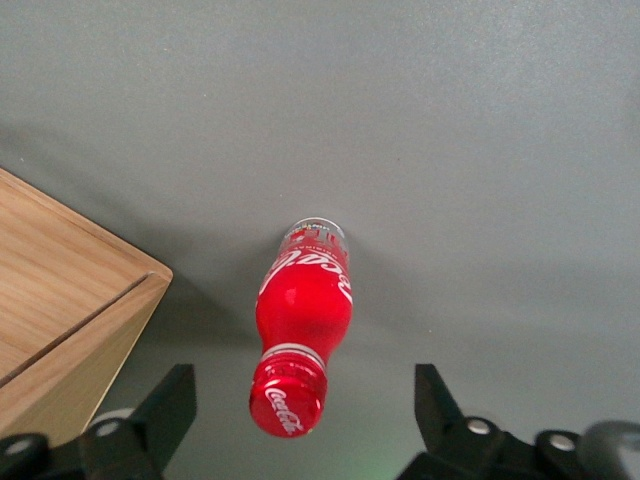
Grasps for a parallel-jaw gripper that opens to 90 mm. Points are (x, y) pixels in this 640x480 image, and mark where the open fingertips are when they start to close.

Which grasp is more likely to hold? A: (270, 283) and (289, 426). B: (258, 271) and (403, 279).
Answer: A

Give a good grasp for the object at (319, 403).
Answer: [[234, 350], [353, 367]]

